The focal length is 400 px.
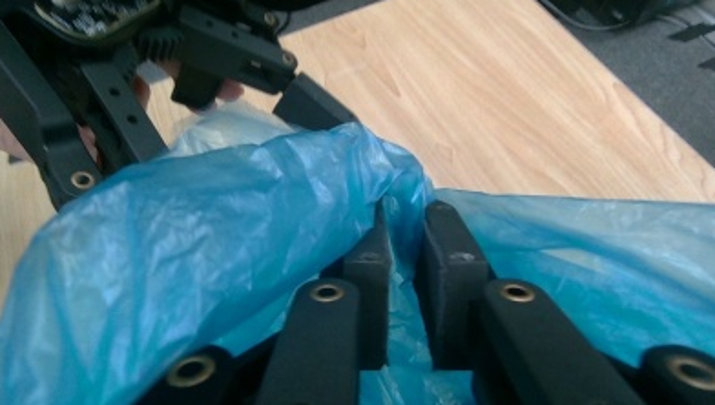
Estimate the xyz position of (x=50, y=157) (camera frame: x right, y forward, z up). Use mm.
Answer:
(-80, 105, 12)

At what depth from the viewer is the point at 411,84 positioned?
377mm

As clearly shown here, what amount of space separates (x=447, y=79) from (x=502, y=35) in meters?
0.085

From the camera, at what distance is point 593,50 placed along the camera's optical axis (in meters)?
1.276

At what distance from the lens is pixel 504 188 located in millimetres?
322

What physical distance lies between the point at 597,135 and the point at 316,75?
0.863 ft

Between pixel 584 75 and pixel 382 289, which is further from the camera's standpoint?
pixel 584 75

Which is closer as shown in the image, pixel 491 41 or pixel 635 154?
pixel 635 154

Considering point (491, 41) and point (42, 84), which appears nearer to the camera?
point (42, 84)

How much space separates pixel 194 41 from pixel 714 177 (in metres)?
0.399

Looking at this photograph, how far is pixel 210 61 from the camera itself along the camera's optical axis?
158mm

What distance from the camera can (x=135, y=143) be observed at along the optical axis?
0.116 metres

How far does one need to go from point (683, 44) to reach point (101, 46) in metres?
1.685

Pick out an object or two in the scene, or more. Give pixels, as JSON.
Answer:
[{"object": "blue bag", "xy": [207, 225]}]

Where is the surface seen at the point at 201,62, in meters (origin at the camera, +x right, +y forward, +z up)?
(-0.062, 0.159, 0.055)

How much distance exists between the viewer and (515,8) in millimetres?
421

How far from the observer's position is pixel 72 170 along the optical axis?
10.6 cm

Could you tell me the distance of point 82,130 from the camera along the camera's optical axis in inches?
4.96
